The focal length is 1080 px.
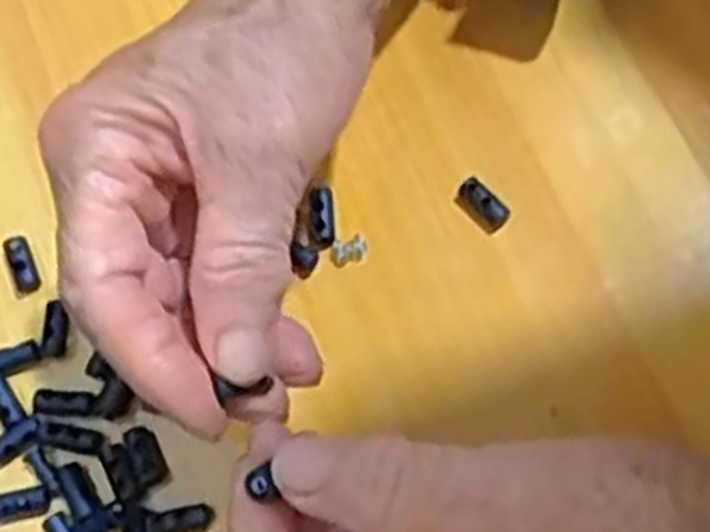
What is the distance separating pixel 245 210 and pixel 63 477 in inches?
5.01

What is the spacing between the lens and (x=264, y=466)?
0.857 feet

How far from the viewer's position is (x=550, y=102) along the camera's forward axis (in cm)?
36.6

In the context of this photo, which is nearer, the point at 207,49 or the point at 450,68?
the point at 207,49

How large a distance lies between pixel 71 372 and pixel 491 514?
0.173m

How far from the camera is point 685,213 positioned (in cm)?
35.0

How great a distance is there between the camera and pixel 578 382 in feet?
1.113

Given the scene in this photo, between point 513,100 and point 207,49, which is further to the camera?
point 513,100

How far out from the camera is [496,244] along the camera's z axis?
0.354 meters

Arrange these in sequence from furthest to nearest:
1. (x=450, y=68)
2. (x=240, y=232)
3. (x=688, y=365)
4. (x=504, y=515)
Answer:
(x=450, y=68)
(x=688, y=365)
(x=240, y=232)
(x=504, y=515)

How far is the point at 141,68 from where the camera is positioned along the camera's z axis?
275 mm

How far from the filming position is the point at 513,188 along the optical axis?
0.358 meters

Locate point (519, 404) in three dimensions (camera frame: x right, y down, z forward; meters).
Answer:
(0.052, 0.044, 0.340)

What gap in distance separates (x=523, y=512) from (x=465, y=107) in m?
0.174

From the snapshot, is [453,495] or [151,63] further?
[151,63]

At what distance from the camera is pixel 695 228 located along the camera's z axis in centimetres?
34.8

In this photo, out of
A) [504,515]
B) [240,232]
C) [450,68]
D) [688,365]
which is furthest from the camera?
[450,68]

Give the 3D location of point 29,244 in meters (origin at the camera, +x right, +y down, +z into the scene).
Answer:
(-0.109, -0.007, 0.372)

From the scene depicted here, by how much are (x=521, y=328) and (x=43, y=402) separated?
0.154 m

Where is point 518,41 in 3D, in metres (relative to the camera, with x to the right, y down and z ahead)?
(0.057, -0.078, 0.375)

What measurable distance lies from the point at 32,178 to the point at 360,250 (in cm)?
11.8

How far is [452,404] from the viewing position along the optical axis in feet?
1.122
